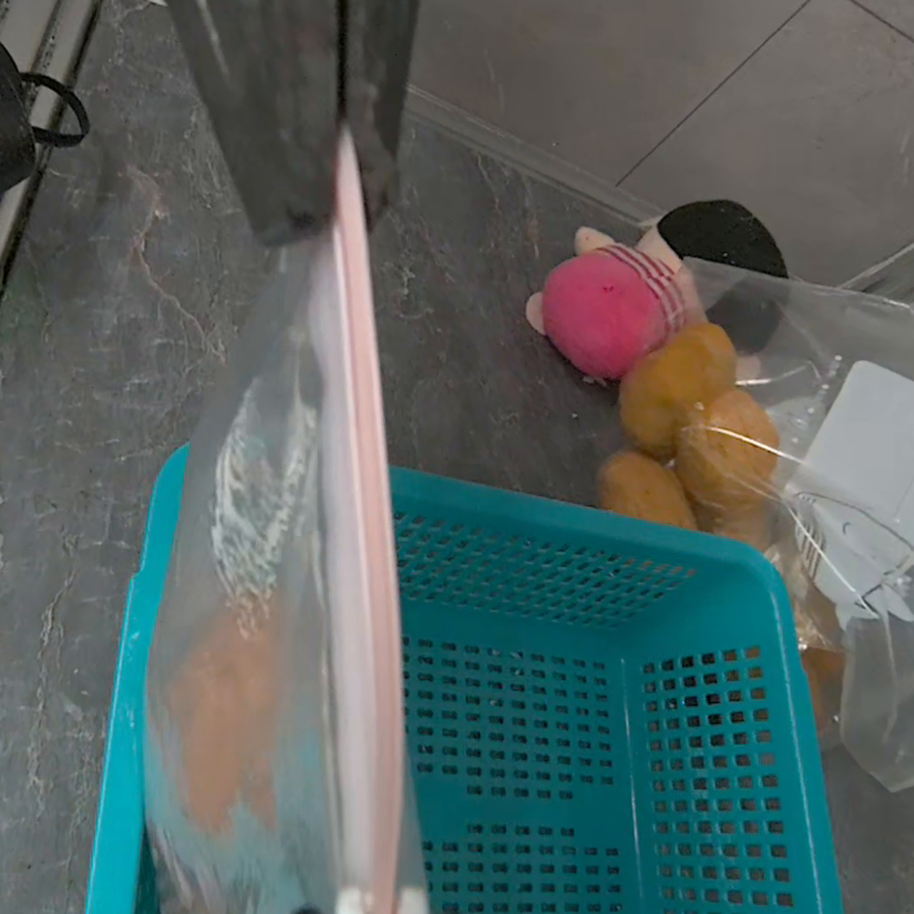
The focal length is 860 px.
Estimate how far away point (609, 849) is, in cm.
49.4
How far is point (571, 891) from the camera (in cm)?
47.3
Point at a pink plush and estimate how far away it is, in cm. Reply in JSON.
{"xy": [616, 306], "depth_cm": 55.8}
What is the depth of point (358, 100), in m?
0.088
